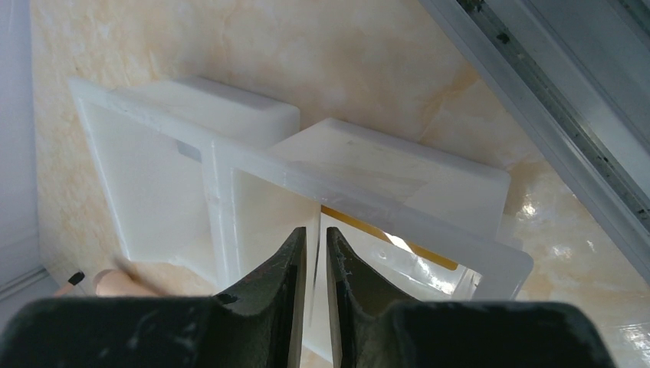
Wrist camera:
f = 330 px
<question>farther from camera: the spot at pixel (350, 149) than the spot at pixel (173, 245)? (Y/N)</question>
<answer>N</answer>
<question>Check: the spot at pixel (467, 119) nearer than 30 centimeters to camera? (Y/N)</question>
<answer>Y</answer>
<question>How far is the spot at pixel (408, 34) from me, looking through this camera? In centimetres, please. Answer in a sentence.</question>
<answer>Its depth is about 15 centimeters.</answer>
